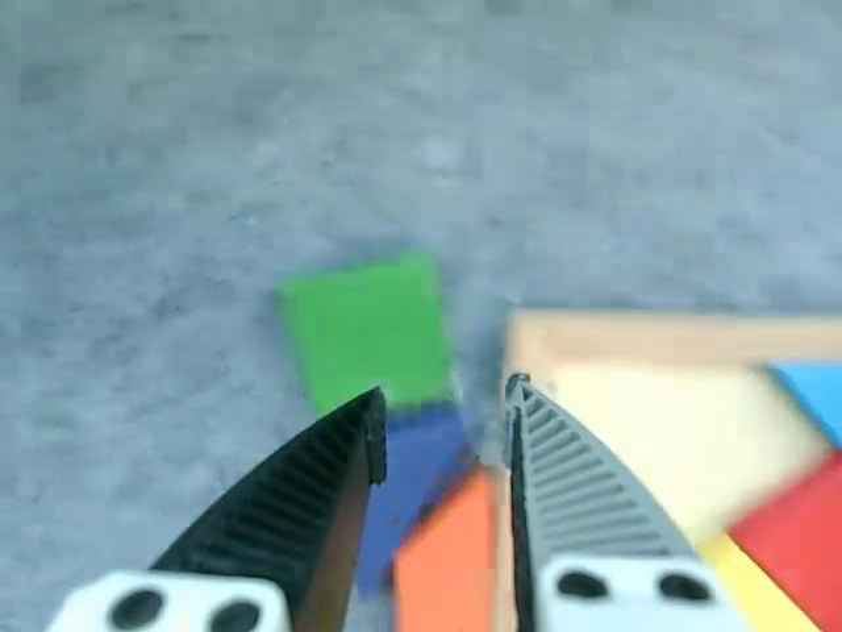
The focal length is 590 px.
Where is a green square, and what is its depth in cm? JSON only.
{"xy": [366, 325], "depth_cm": 13.8}
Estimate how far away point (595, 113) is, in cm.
13.1
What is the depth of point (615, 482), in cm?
9.5
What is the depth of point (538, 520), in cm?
8.6
